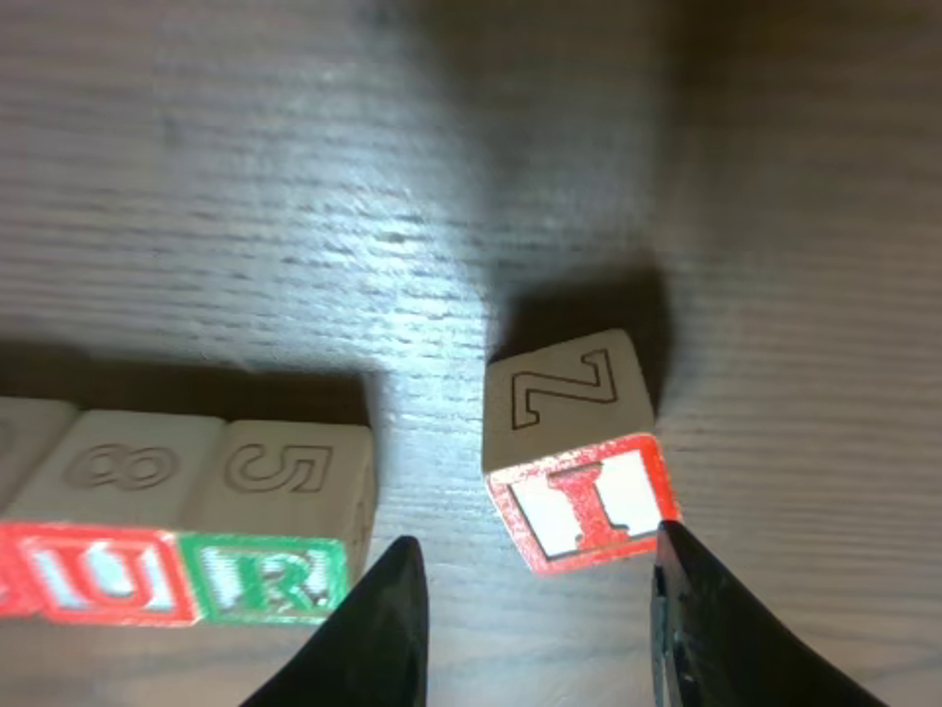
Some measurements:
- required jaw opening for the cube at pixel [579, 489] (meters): 0.028
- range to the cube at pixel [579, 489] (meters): 0.111
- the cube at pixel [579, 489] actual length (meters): 0.041
